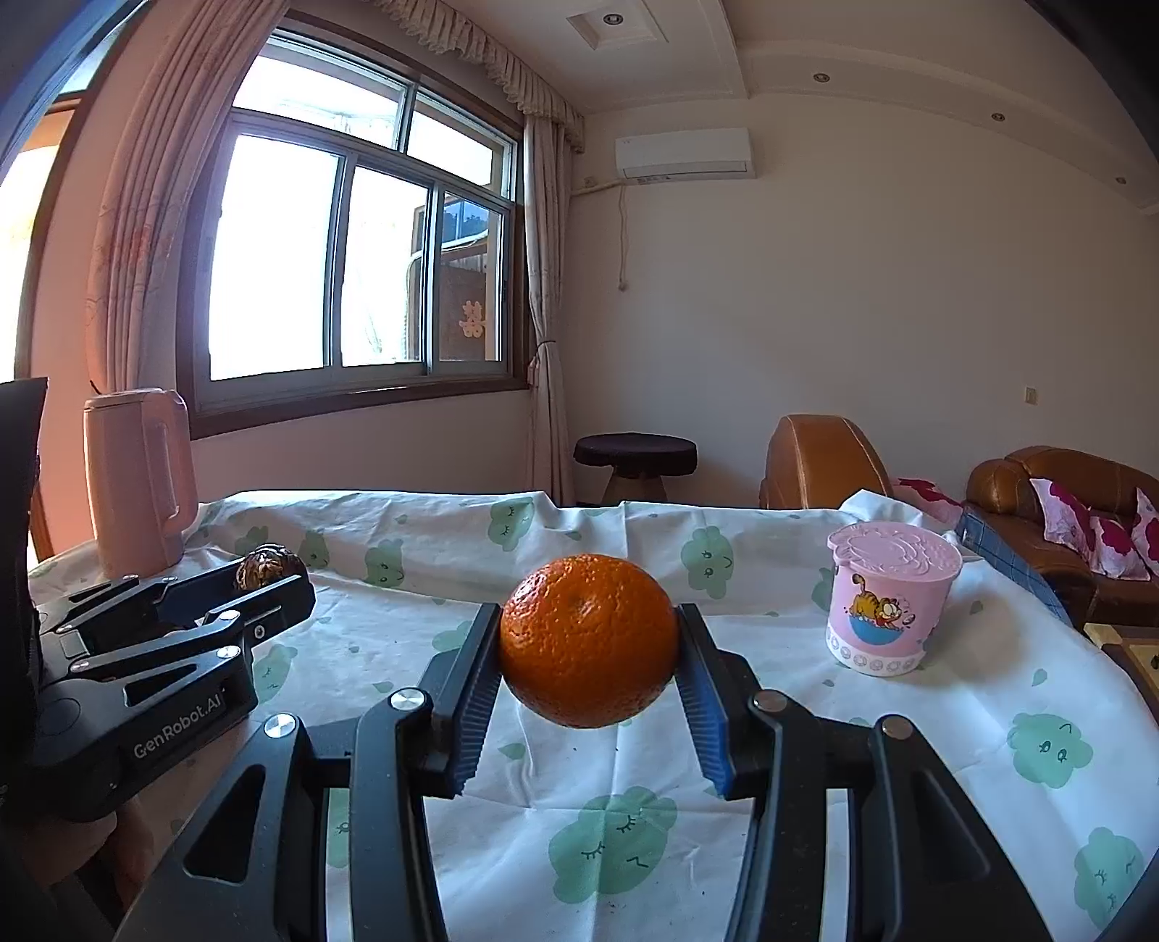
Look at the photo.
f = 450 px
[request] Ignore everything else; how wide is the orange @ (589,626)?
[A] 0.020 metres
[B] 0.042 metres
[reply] [B]
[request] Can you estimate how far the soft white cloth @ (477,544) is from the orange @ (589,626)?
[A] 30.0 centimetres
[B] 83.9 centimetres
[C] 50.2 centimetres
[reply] [A]
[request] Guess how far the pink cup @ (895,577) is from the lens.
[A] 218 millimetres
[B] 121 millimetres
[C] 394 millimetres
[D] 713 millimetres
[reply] [A]
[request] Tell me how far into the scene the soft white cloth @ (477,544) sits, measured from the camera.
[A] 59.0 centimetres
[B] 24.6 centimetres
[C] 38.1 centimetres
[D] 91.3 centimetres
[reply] [C]
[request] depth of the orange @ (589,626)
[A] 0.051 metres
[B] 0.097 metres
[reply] [B]
